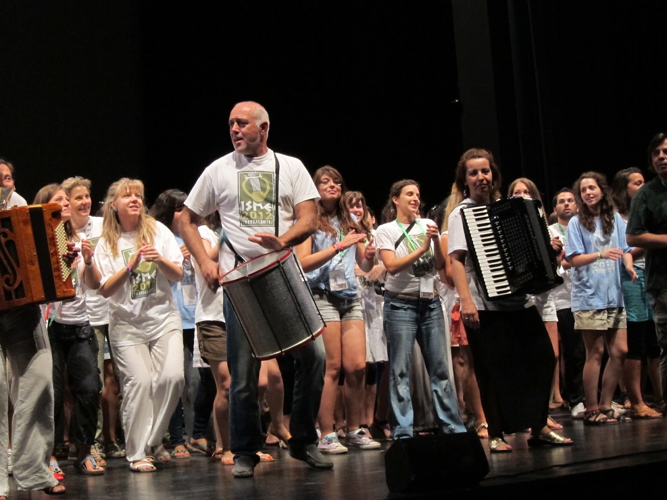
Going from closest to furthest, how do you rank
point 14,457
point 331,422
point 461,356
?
point 14,457
point 331,422
point 461,356

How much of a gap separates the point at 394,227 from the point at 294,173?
157 centimetres

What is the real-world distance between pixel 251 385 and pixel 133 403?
1.13 m

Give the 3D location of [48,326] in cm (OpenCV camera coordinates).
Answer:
(-174, 47, 522)

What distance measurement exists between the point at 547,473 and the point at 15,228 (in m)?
2.45

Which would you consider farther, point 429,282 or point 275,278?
point 429,282

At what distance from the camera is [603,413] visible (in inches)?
230

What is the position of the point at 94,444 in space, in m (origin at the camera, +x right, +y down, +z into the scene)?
(-1.54, 1.25, 5.51)

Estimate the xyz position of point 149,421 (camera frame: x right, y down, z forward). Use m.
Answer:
(-1.06, 0.99, 4.94)

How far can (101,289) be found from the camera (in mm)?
5008

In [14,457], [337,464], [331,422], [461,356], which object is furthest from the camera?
[461,356]

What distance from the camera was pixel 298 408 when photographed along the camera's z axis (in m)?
4.14

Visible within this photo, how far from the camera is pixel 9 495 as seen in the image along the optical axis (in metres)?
3.96

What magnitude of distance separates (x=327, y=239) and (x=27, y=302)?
7.20ft

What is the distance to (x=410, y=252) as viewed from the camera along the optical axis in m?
5.52

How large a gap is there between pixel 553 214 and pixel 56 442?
4.52 metres

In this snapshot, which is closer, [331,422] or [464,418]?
[331,422]

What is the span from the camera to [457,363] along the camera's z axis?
21.7 feet

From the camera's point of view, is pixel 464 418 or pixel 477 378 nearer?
pixel 477 378

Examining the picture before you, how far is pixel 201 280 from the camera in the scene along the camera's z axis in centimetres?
542

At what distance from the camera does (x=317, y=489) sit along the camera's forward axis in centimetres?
351

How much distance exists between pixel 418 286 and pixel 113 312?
6.10ft

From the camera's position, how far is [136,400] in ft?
16.0
